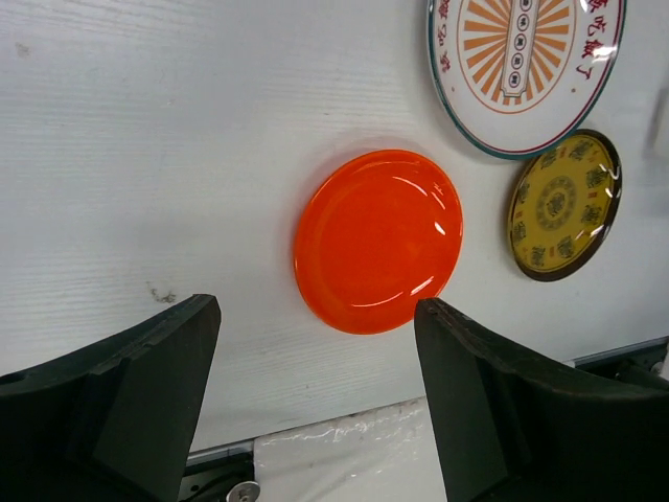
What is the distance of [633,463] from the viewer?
0.154ft

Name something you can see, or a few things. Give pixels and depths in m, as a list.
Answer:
- red-orange plate [378, 241]: 0.326 m

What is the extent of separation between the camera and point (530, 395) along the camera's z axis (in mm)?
64

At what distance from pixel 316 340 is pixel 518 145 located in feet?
0.776

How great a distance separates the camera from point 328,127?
288mm

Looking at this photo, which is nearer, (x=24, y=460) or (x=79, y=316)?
(x=24, y=460)

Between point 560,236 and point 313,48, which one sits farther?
point 560,236

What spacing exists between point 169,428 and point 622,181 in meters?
0.502

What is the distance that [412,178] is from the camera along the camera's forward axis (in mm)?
315

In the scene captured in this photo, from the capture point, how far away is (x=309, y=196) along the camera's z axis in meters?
0.298

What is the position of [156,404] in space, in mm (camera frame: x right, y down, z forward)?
(-41, 35, 96)

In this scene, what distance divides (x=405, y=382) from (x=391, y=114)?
248 millimetres

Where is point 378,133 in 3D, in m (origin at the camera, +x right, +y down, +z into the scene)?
(0.036, -0.093, 0.305)

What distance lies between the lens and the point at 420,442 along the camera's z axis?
43.5 centimetres

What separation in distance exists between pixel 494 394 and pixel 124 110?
246mm

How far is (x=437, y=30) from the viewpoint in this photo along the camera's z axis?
28.3 centimetres

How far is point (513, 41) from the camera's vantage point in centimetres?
32.3

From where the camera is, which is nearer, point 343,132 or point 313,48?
point 313,48
